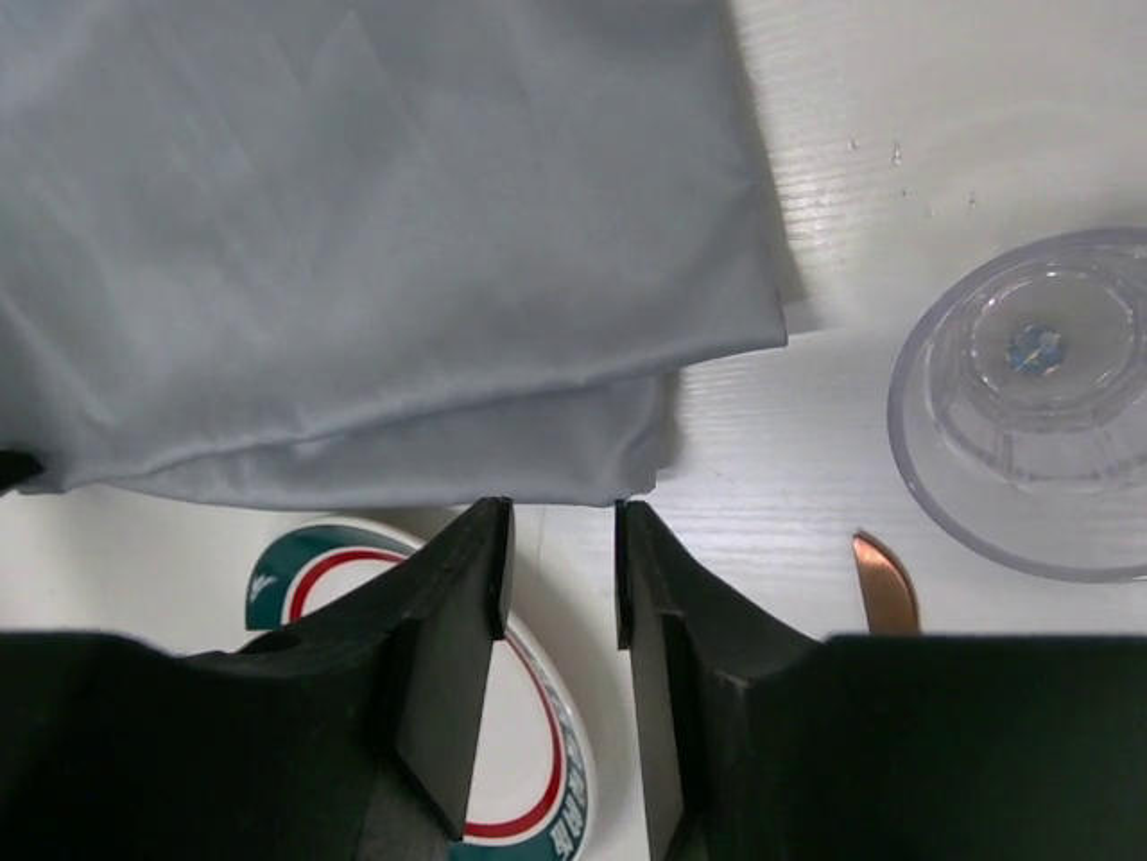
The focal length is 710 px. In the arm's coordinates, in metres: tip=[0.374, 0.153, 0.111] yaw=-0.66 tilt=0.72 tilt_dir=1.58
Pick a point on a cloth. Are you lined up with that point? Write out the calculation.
Cloth: pixel (341, 252)
Where the gripper would land if lowered vertically: (711, 402)
Error right in the image: about -0.145 m
Error up in the image: about 0.042 m
Image right, in the arm's axes = (cos(yaw), sin(yaw)) = (cos(-0.66), sin(-0.66)) = (0.790, -0.613)
Image up, in the arm's axes = (-sin(yaw), cos(yaw)) = (0.613, 0.790)
Move = error right * image right + error up * image up = -0.145 * (0.790, -0.613) + 0.042 * (0.613, 0.790) = (-0.089, 0.122) m
New position = tip + move = (0.374, 0.153) + (-0.089, 0.122) = (0.285, 0.275) m
Distance to move = sqrt((-0.089)^2 + 0.122^2) = 0.151 m
Lined up (within 0.02 m)? 0.151 >= 0.02, so no
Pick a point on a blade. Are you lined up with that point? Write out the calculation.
Blade: pixel (886, 587)
Where the gripper would land if lowered vertically: (711, 402)
Error right in the image: about 0.060 m
Error up in the image: about -0.052 m
Image right, in the arm's axes = (cos(yaw), sin(yaw)) = (cos(-0.66), sin(-0.66)) = (0.790, -0.613)
Image up, in the arm's axes = (-sin(yaw), cos(yaw)) = (0.613, 0.790)
Move = error right * image right + error up * image up = 0.060 * (0.790, -0.613) + (-0.052) * (0.613, 0.790) = (0.016, -0.078) m
New position = tip + move = (0.374, 0.153) + (0.016, -0.078) = (0.390, 0.075) m
Distance to move = sqrt(0.016^2 + (-0.078)^2) = 0.080 m
Lined up (within 0.02 m)? 0.080 >= 0.02, so no
